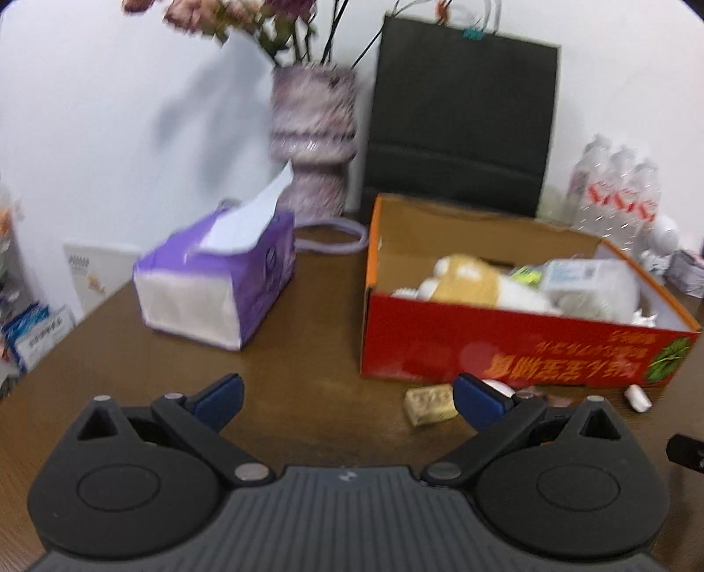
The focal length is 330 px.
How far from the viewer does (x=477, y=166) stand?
1.335ft

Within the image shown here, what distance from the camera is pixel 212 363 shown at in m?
0.23

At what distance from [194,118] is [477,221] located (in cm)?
57.6

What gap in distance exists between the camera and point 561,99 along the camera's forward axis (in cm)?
40.6

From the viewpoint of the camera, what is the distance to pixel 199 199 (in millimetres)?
640

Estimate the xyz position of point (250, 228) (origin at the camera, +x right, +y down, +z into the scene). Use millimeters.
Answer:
(-70, -47, 222)

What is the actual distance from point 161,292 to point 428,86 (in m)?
0.41

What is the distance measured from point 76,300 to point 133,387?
44.32 inches

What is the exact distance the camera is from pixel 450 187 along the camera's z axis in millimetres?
430

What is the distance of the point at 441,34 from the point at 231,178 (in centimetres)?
47.1

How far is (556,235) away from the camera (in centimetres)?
37.5

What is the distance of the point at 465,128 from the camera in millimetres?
387

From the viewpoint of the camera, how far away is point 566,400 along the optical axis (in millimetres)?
192

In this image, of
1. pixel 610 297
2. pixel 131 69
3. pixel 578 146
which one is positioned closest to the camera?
pixel 610 297

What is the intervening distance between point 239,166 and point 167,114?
0.23 m

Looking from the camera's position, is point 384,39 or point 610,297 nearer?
point 610,297

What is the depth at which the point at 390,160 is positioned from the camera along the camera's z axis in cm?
42.6

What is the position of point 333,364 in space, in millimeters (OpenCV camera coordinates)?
(-12, 52, 242)

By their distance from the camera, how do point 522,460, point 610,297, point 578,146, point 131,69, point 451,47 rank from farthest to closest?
point 131,69 > point 578,146 > point 451,47 > point 610,297 > point 522,460

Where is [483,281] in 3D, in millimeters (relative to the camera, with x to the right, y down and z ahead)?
(110, -12, 252)

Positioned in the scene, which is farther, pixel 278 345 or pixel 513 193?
pixel 513 193

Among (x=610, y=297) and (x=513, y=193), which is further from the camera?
(x=513, y=193)

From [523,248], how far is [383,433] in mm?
328
